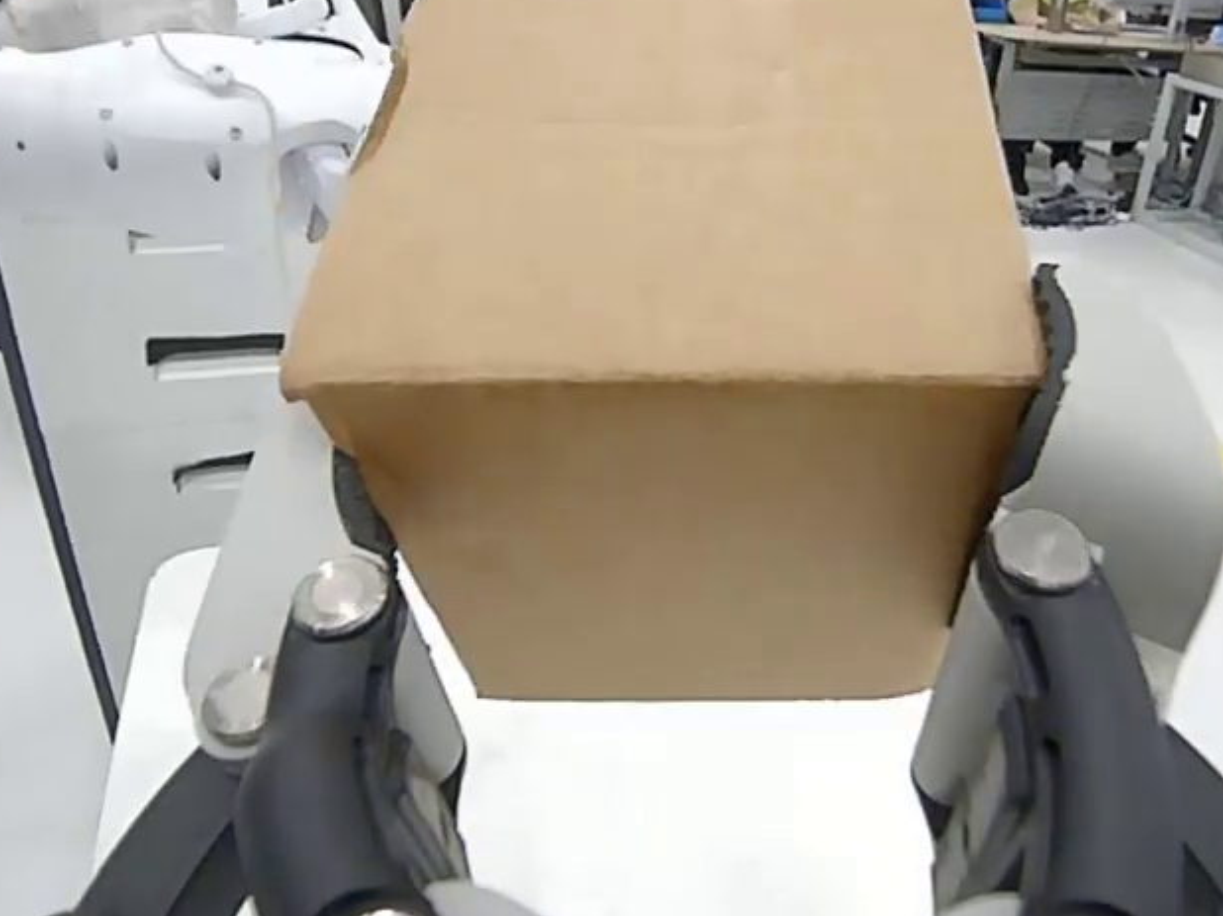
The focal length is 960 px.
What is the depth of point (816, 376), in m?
0.096
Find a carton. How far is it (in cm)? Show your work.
Location: (665, 325)
Edges: (295, 326), (1039, 326)
Apparent size = 1039 - 295 = 744 px
Real size ≈ 7.8 cm
Depth = focal length × real size / apparent size = 960 × 7.8 / 744 = 10.1 cm
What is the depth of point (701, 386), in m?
0.096
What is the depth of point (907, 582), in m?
0.127
